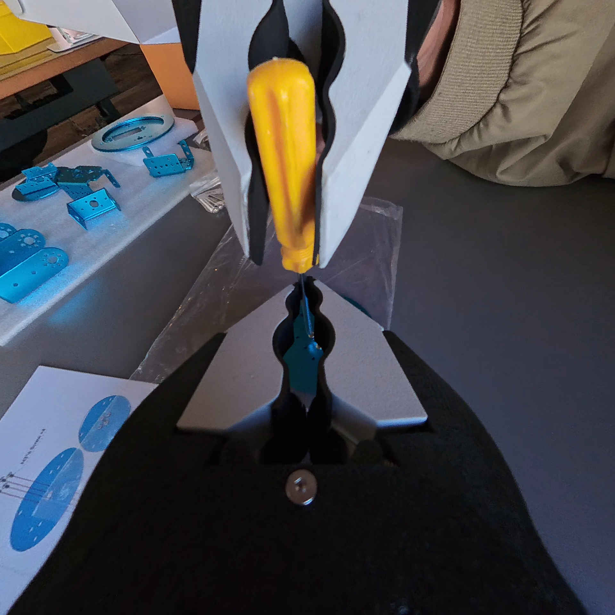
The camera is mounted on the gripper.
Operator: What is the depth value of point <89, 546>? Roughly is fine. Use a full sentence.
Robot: The distance from the camera to point <89, 546> comes out to 5 centimeters.
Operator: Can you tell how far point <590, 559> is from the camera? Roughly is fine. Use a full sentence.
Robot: In camera coordinates, point <590, 559> has a depth of 12 centimeters.
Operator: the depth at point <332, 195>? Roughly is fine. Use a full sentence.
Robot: The depth of point <332, 195> is 8 centimeters.
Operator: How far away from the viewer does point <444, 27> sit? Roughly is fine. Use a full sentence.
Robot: Point <444, 27> has a depth from the camera of 15 centimeters.
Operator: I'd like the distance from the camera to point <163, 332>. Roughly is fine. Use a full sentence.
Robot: The depth at point <163, 332> is 21 centimeters.
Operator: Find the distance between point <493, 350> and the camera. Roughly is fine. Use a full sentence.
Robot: The camera is separated from point <493, 350> by 17 centimeters.
